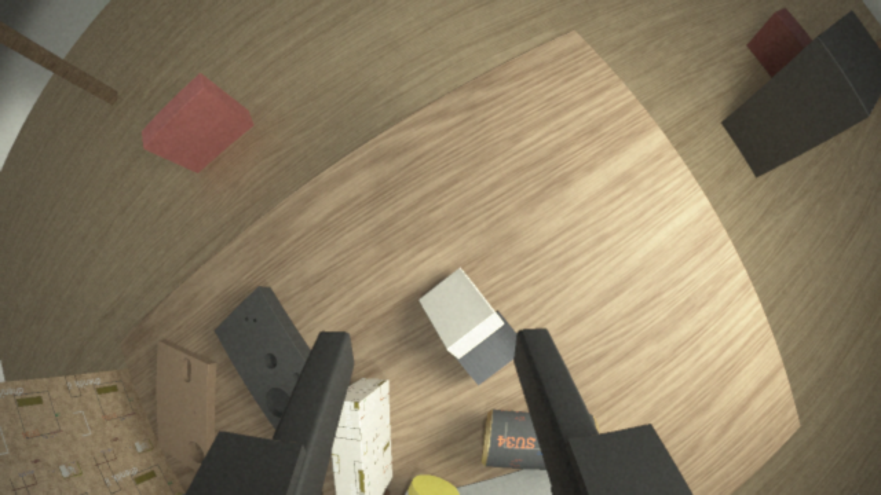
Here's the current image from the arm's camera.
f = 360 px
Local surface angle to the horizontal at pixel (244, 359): 0 degrees
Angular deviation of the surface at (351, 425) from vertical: 90 degrees
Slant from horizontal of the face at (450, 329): 38 degrees
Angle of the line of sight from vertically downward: 11 degrees
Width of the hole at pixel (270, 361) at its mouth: 2.1 centimetres
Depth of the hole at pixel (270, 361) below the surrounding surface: 1.4 centimetres
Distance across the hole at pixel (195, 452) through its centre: 4.0 centimetres
